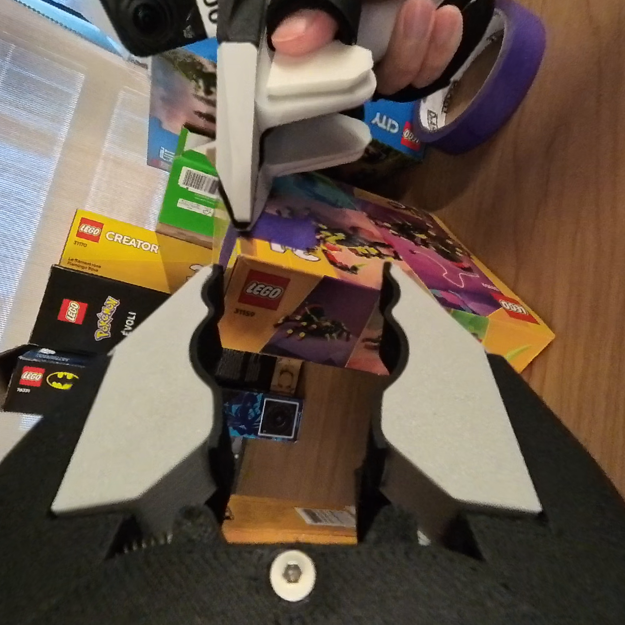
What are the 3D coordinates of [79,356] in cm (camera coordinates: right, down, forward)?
(-21.5, 3.9, 35.5)

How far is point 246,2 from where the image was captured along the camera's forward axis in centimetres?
14.1

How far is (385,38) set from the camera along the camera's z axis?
0.569 ft

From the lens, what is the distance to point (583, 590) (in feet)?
0.176

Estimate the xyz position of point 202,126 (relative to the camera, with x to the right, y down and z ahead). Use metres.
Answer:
(-0.099, -0.166, 0.342)

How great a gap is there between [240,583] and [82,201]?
0.725 metres

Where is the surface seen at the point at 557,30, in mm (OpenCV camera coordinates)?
(147, -171, 235)

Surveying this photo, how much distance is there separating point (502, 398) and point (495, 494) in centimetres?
2.2

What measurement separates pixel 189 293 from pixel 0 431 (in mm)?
634

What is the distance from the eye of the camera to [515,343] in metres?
0.186

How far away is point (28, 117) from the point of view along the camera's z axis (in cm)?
59.9

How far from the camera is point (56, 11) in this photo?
0.624 meters

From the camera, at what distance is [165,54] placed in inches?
10.17

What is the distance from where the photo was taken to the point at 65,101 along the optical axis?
62.3 centimetres

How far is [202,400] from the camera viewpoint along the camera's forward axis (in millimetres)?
80
